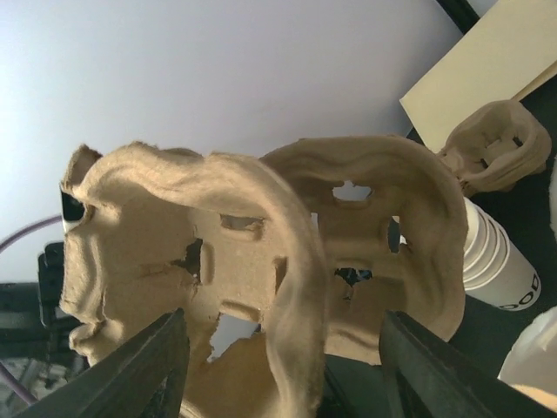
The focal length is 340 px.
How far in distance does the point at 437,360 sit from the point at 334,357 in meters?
0.57

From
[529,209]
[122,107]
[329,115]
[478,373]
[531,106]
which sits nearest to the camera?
[478,373]

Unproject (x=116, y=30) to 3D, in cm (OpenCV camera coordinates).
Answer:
(-25.7, -29.0, 54.6)

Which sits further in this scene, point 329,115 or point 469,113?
point 329,115

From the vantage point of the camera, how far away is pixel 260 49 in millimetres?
626

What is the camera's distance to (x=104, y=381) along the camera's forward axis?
61 millimetres

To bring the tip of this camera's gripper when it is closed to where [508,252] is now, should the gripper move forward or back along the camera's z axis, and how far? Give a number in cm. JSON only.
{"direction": "forward", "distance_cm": 23.6}

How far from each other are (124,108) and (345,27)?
445 millimetres

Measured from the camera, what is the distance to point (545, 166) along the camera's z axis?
43.8 cm

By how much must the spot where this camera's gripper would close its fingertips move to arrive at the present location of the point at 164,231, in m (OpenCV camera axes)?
(-0.061, -0.022, 0.083)

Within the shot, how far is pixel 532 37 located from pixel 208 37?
517mm

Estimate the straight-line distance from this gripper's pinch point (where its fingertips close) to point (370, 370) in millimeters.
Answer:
496

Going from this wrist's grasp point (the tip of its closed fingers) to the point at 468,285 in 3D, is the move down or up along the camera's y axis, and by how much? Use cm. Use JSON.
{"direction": "down", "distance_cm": 4.2}

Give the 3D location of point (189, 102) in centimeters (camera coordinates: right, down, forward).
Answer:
(-15.5, -19.5, 61.6)

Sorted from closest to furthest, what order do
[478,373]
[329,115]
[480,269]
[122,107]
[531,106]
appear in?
[478,373] < [480,269] < [531,106] < [122,107] < [329,115]

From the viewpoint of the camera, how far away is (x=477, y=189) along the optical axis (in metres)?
0.46

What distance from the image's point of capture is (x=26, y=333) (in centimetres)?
31.9

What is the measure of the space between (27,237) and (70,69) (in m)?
0.30

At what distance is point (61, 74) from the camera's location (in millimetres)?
541

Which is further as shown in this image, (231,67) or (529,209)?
(231,67)

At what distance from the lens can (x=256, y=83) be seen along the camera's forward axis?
64.3 cm

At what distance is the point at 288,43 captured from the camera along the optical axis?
639mm

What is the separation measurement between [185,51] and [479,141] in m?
0.49

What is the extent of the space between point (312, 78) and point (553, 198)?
44.9cm

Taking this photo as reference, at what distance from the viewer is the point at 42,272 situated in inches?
11.00

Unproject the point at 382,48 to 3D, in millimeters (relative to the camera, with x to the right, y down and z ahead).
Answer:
(223, -335, 701)
